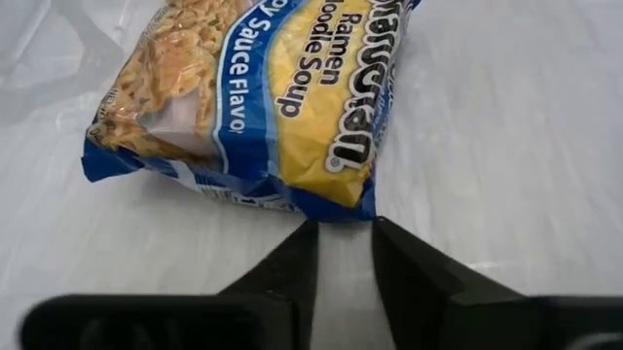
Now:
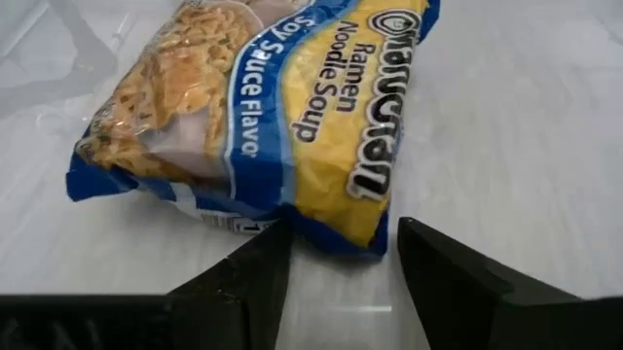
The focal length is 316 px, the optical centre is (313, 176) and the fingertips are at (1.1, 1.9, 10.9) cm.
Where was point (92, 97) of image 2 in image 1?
[102, 91]
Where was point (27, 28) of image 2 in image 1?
[32, 31]
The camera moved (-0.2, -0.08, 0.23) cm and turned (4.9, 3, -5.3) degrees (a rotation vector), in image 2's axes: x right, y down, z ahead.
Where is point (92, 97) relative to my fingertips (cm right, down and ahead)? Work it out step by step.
Same point in image 1: (102, 91)
Lens distortion: small
With the camera's turn undone = (102, 91) rotated by (-4.9, -3, 5.3) degrees = (90, 97)
Parallax in x = 90 - 92 = -2 px, too small to triangulate
Depth by eye ≈ 14.8 cm
Right of the camera ≈ -10.5 cm
Down from the camera ≈ -3.8 cm
From the fingertips = (right, down, depth) - fingertips = (-10.5, -3.8, 14.8) - (1.1, 1.9, 10.9) = (-11.6, -5.7, 3.9) cm
Would the fingertips close on that exact spot? no
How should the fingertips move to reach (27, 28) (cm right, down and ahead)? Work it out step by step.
Same point in image 1: (32, 31)
Lens distortion: small
With the camera's turn undone = (32, 31) rotated by (-4.9, -3, 5.3) degrees = (27, 31)
Parallax in y = 31 - 28 = 3 px, too small to triangulate
Depth by eye ≈ 18.1 cm
Right of the camera ≈ -16.6 cm
Down from the camera ≈ -8.6 cm
From the fingertips = (right, down, depth) - fingertips = (-16.6, -8.6, 18.1) - (1.1, 1.9, 10.9) = (-17.7, -10.5, 7.2) cm
Would the fingertips close on that exact spot? no
